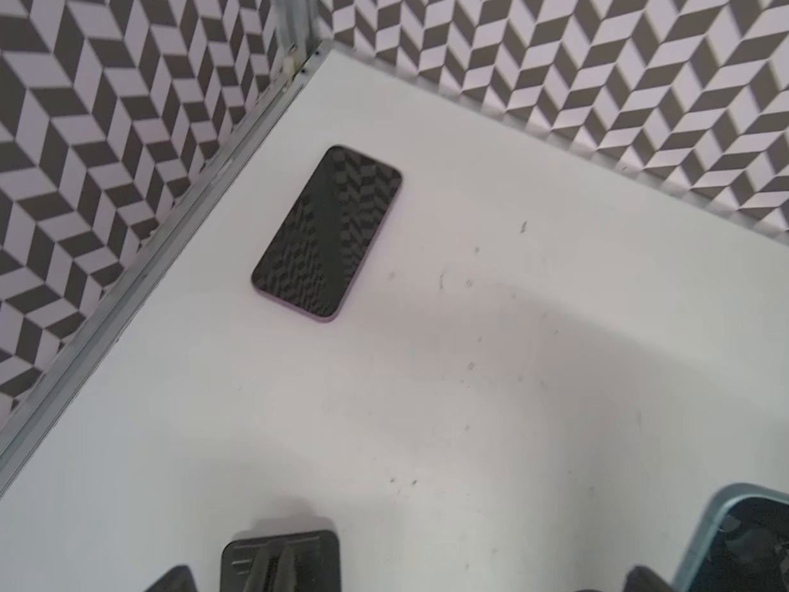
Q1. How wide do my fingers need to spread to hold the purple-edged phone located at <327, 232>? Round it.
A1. That'd be about 3 inches.

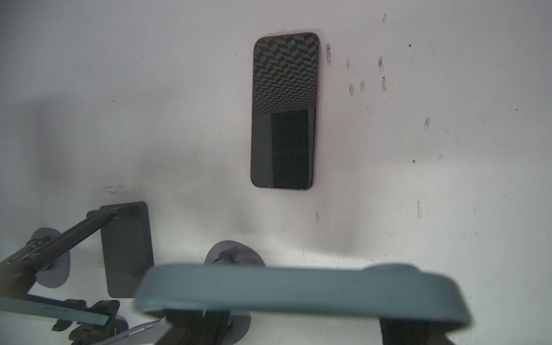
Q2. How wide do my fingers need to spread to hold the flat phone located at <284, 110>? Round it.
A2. That'd be about 3 inches.

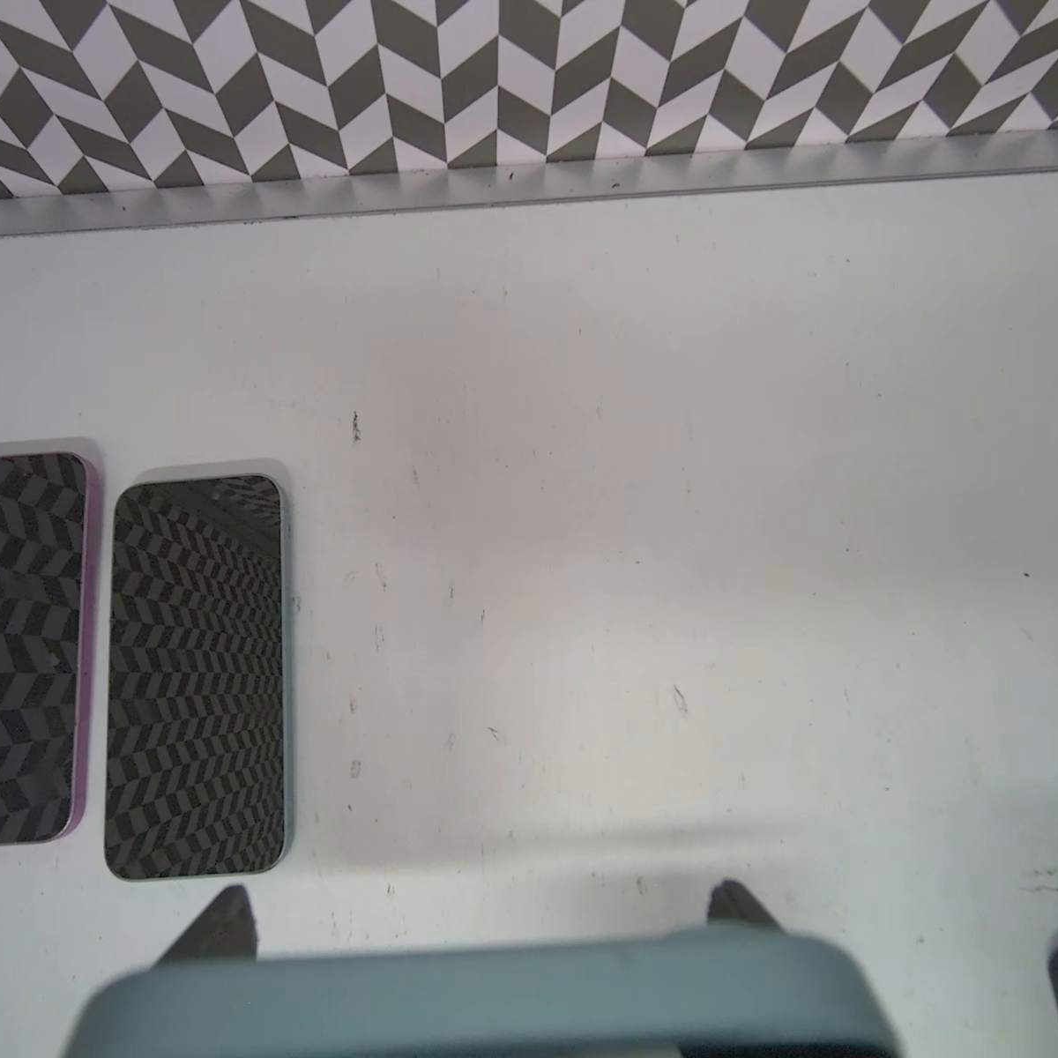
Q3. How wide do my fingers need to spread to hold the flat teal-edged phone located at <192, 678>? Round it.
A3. That'd be about 3 inches.

